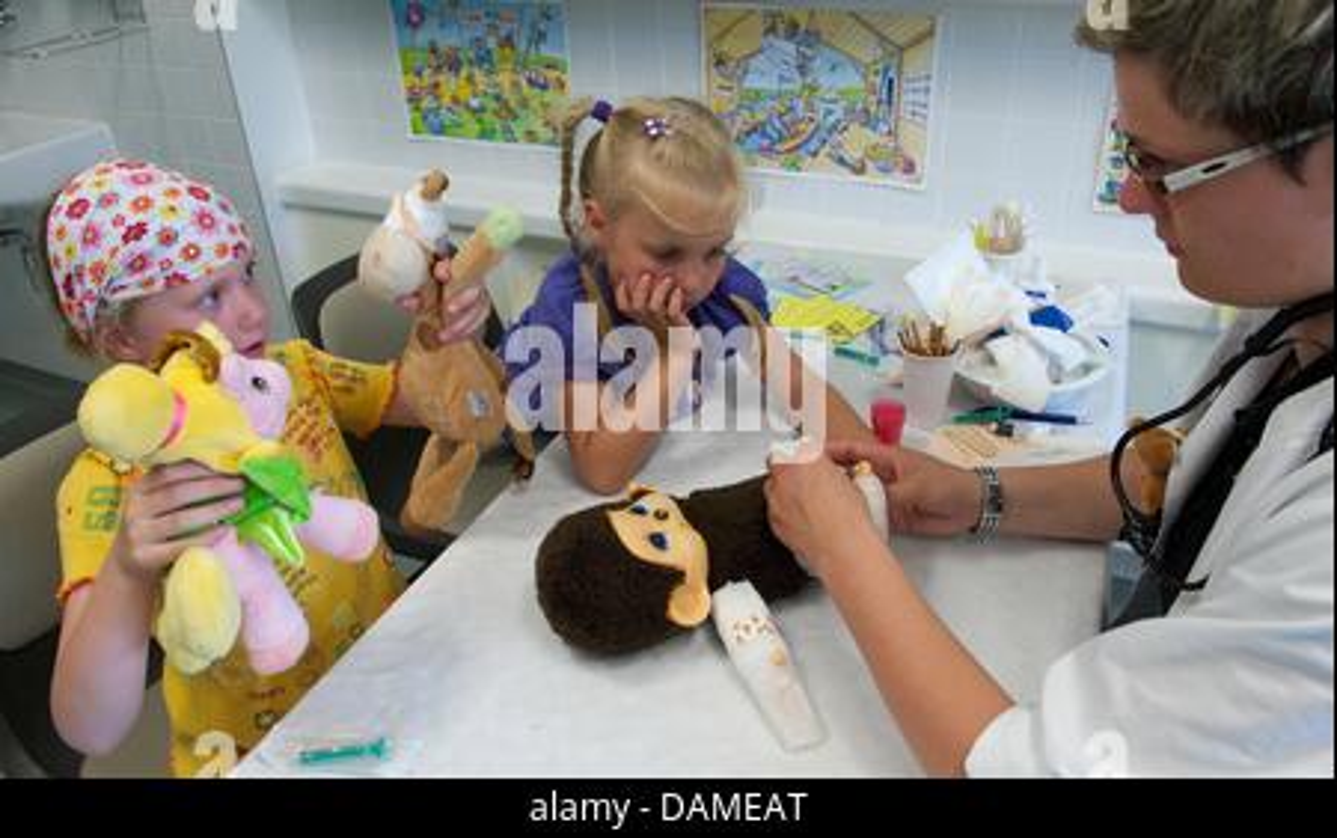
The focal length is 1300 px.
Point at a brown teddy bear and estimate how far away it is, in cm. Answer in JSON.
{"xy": [435, 364], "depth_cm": 125.5}
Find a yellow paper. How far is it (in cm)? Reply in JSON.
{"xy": [824, 316], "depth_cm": 183.2}
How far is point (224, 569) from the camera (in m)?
0.989
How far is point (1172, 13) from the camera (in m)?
0.976
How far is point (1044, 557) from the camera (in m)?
1.273
